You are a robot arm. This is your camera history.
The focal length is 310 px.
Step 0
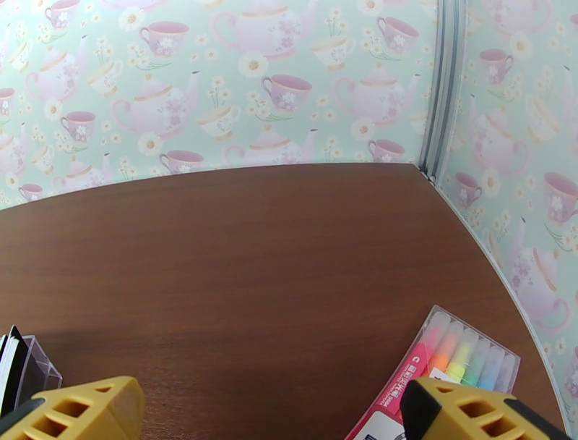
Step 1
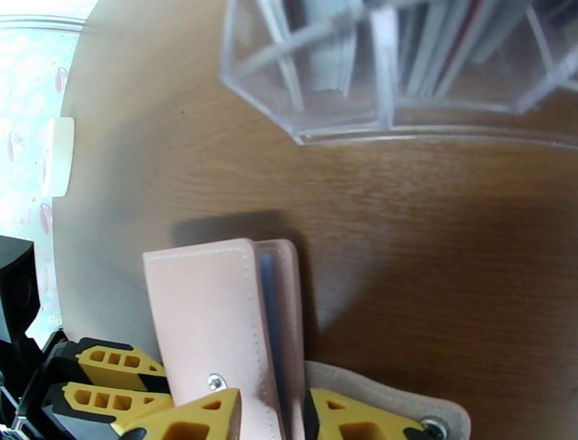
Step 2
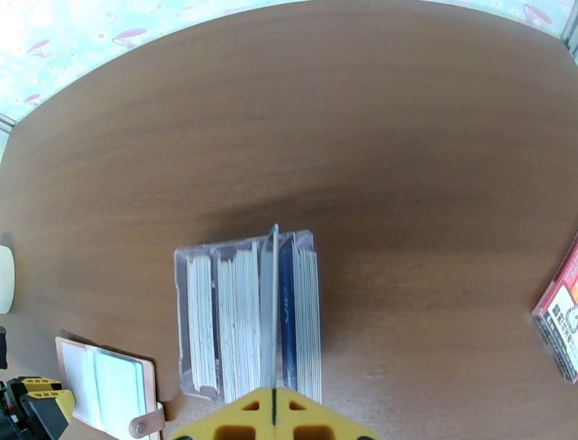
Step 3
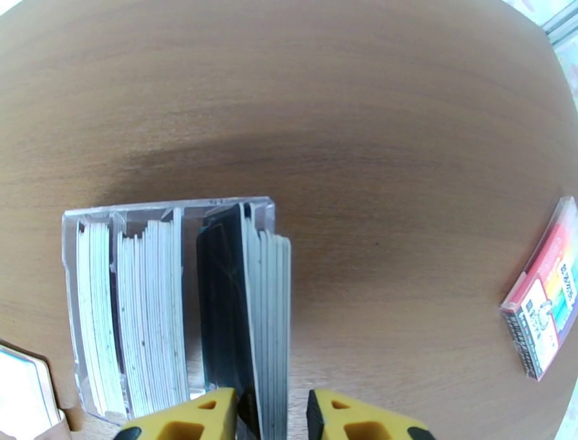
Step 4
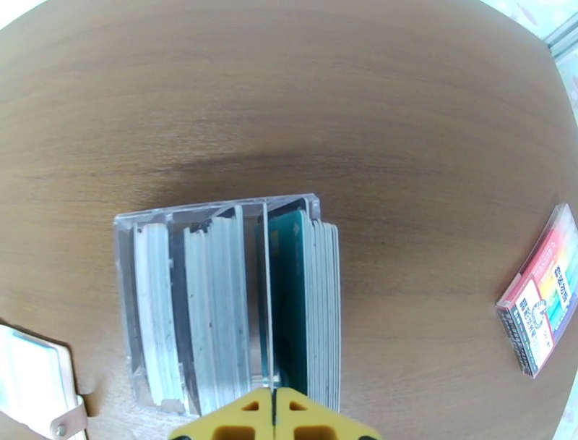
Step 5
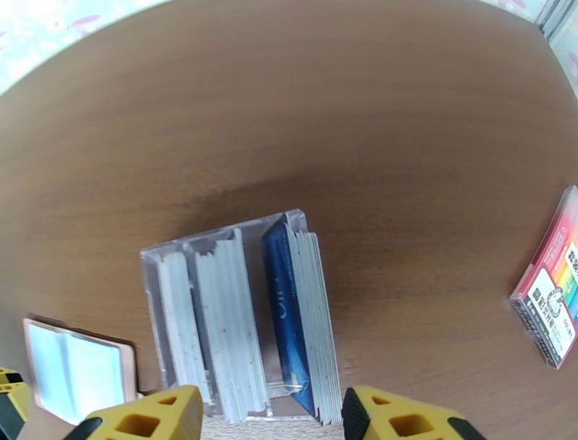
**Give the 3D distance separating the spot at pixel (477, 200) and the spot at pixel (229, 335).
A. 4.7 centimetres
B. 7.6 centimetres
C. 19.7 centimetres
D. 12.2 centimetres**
C

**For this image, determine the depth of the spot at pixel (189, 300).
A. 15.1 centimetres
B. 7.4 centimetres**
A

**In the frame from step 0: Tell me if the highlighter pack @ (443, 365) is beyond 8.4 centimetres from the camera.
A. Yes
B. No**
A

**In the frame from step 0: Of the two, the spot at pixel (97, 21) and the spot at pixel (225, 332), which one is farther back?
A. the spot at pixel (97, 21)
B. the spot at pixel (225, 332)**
A

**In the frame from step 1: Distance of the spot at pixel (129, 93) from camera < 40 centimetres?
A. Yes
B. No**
A

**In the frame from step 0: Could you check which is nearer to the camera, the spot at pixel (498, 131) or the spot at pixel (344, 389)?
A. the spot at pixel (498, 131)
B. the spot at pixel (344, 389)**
B

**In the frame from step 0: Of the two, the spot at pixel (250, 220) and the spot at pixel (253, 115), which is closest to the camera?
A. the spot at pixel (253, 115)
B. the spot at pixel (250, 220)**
B

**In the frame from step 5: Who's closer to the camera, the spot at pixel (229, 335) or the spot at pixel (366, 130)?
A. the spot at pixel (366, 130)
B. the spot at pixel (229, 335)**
B

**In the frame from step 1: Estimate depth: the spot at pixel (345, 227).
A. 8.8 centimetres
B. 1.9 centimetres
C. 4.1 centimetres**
A

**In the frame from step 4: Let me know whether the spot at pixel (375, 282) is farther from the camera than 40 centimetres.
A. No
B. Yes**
A

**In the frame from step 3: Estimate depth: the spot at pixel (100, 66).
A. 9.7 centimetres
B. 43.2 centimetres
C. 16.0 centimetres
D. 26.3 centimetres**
C

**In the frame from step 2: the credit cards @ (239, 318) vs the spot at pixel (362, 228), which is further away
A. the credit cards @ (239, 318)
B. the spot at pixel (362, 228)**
B

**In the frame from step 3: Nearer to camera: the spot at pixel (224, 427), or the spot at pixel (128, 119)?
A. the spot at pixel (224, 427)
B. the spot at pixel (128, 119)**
A

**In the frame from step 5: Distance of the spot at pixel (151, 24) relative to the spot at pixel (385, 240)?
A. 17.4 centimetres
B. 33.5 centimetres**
B

